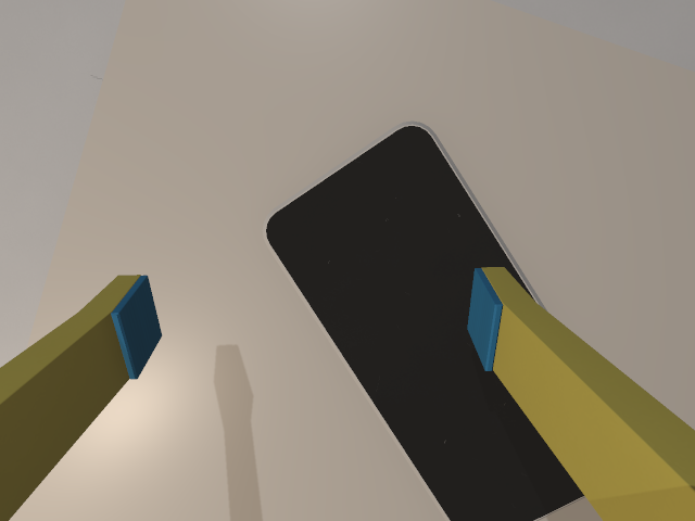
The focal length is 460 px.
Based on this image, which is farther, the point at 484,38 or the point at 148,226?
the point at 148,226

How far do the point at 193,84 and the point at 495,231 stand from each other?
5.22 inches

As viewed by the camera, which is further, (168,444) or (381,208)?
(168,444)

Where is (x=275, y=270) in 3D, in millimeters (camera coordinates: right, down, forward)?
(-30, 4, 192)

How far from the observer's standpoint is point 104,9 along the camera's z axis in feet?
0.616

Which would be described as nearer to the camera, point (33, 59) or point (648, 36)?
point (648, 36)

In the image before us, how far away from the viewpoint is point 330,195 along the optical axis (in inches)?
6.98

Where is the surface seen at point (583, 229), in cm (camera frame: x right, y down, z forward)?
(9.0, -1.2, 17.6)

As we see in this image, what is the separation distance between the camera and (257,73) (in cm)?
18.3

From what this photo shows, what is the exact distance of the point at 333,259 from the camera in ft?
0.590

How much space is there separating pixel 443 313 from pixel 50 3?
203 millimetres

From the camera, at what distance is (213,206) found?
19.2cm

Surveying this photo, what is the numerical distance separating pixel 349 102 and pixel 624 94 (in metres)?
0.101

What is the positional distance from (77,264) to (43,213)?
0.026 metres

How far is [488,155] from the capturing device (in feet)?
0.580

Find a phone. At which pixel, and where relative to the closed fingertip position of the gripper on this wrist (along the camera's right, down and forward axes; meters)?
(407, 320), offset (0.034, 0.010, 0.031)

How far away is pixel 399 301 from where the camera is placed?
17.9 centimetres

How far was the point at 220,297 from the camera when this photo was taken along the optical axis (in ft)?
0.642
